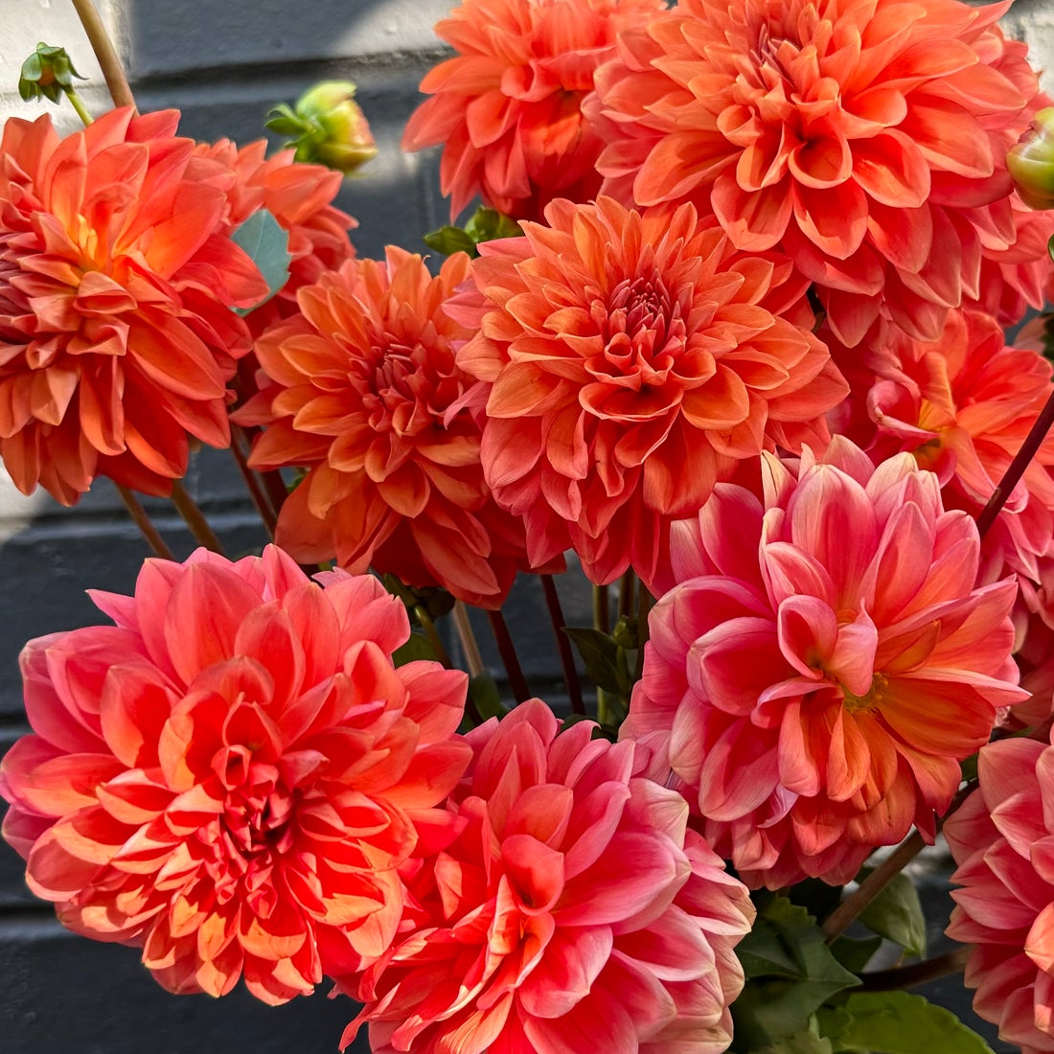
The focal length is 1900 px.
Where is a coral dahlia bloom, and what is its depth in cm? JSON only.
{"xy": [234, 771], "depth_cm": 45.6}
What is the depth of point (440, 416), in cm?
52.8
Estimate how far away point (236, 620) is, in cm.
46.6
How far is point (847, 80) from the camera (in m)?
0.506
